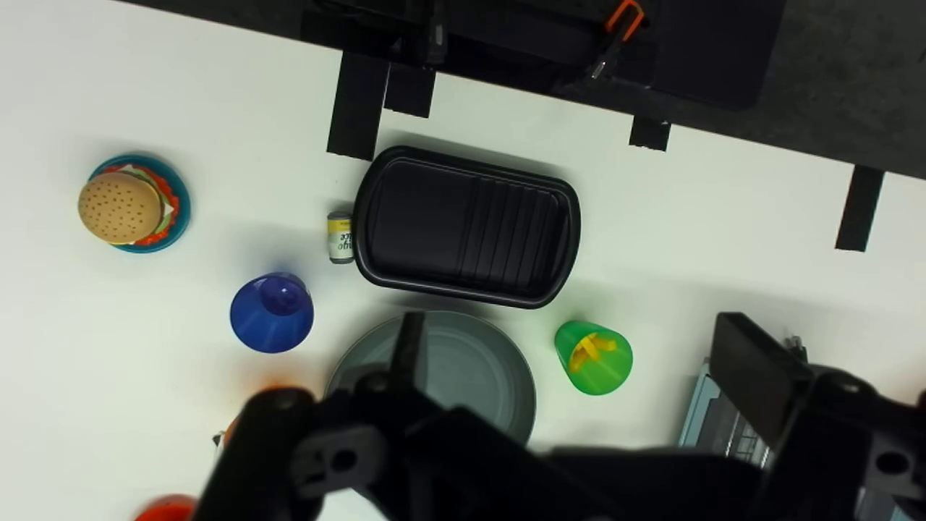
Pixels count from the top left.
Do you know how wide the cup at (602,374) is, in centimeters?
Just about 9.5 cm.
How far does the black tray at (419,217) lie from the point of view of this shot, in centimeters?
The depth is 60.7 cm.
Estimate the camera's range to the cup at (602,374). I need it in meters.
Estimated at 0.598 m.
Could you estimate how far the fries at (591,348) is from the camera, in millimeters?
It's roughly 604 mm from the lens.
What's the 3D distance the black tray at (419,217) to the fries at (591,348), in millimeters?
I'd say 246 mm.
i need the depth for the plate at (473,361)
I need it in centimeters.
It's about 64.7 cm away.
